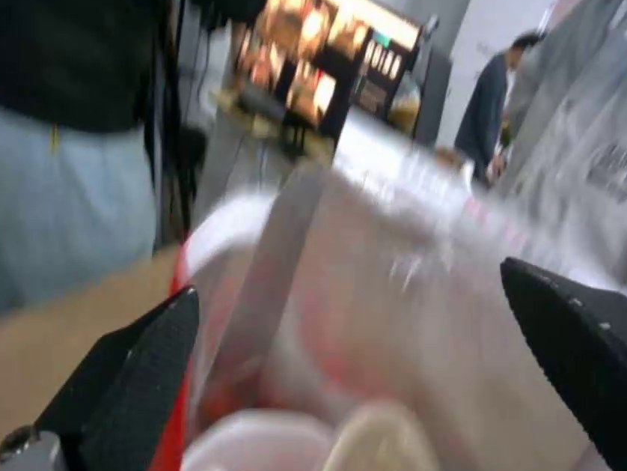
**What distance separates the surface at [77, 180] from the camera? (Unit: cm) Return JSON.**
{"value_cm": 59.9}

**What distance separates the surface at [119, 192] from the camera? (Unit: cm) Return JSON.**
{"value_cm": 64.5}

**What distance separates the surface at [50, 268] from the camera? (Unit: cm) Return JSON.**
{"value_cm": 58.7}

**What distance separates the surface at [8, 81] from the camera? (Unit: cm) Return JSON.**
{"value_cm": 51.4}

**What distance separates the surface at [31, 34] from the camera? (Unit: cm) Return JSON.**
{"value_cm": 51.1}

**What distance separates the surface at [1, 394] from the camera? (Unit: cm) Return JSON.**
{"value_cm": 35.1}

